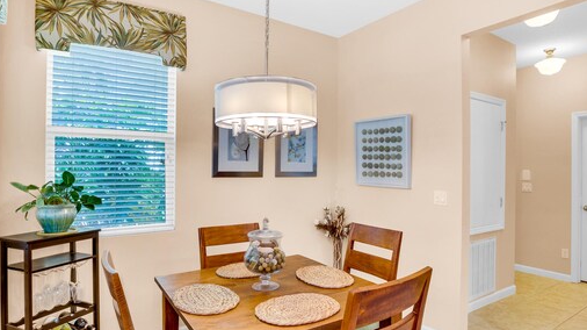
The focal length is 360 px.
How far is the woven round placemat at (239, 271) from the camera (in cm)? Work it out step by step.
Endpoints: (216, 274), (255, 273)
True span ≈ 22.4 cm
Apparent span = √((255 − 216)² + (274 − 273)²) = 39 px
Distance from the camera = focal length × true span ÷ apparent span = 360 × 22.4 ÷ 39 = 206.8 cm
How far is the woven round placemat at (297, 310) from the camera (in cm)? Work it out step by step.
Endpoints: (254, 315), (339, 303)
True span ≈ 37.0 cm
Apparent span = √((339 − 254)² + (315 − 303)²) = 86 px
Distance from the camera = focal length × true span ÷ apparent span = 360 × 37.0 ÷ 86 = 154.9 cm
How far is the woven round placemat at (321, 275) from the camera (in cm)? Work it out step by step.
Endpoints: (296, 270), (353, 283)
True span ≈ 32.7 cm
Apparent span = √((353 − 296)² + (283 − 270)²) = 58 px
Distance from the camera = focal length × true span ÷ apparent span = 360 × 32.7 ÷ 58 = 203.0 cm
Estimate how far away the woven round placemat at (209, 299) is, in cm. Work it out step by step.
Endpoints: (170, 298), (240, 298)
True span ≈ 32.1 cm
Apparent span = 240 − 170 = 70 px
Distance from the camera = focal length × true span ÷ apparent span = 360 × 32.1 ÷ 70 = 165.1 cm
